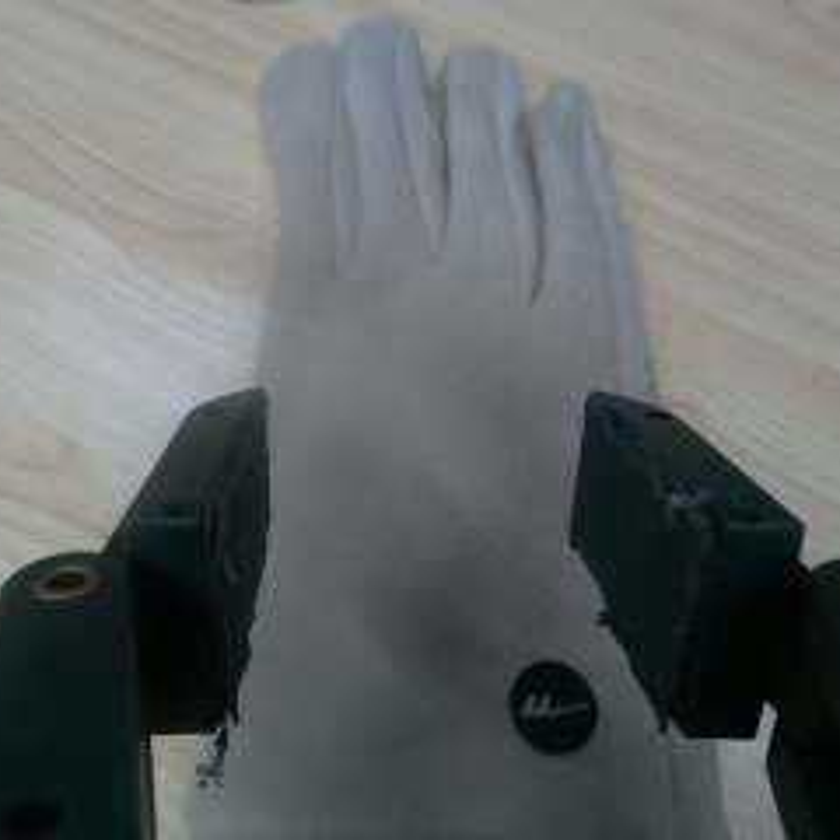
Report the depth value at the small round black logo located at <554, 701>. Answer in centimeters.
12.8

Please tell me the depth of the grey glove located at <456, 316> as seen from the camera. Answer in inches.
6.5

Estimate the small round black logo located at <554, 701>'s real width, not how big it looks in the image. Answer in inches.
0.6

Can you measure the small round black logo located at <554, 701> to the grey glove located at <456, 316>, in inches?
3.1

